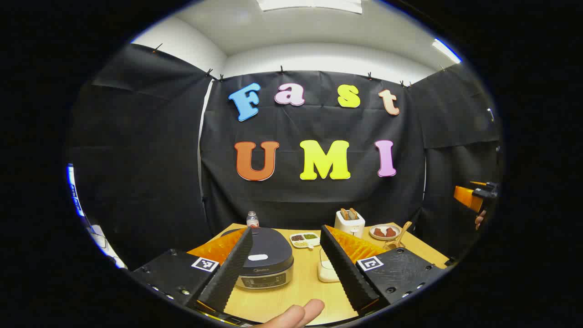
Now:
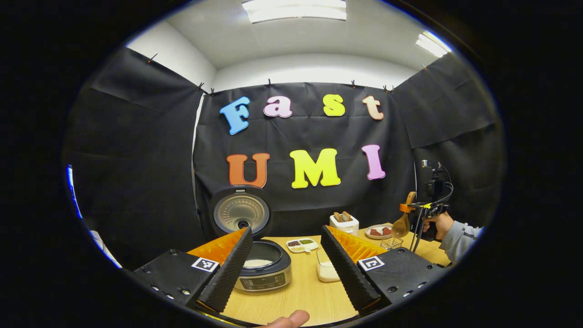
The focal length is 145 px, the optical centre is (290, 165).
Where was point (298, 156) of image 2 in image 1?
[308, 147]
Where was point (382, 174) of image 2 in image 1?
[393, 171]
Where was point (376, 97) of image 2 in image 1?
[393, 92]
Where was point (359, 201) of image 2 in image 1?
[367, 197]
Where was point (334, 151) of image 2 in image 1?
[346, 143]
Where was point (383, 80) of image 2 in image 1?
[401, 75]
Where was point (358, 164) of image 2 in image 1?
[370, 159]
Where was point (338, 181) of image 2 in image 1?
[347, 175]
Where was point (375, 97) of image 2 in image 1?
[391, 91]
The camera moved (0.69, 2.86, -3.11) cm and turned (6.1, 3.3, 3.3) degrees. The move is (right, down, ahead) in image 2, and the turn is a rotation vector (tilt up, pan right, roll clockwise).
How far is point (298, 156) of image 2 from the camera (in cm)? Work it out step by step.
Same point in image 1: (308, 147)
Lens distortion: small
Without the rotation = (308, 147) rotated by (-6.1, -3.3, -3.3) degrees = (299, 162)
Disparity in y = 162 − 156 = 6 px, too small to triangulate
Depth by eye ≈ 94.5 cm
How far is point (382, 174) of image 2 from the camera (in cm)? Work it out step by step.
Same point in image 1: (393, 171)
Lens distortion: too large to triangulate
Depth by eye ≈ 85.4 cm
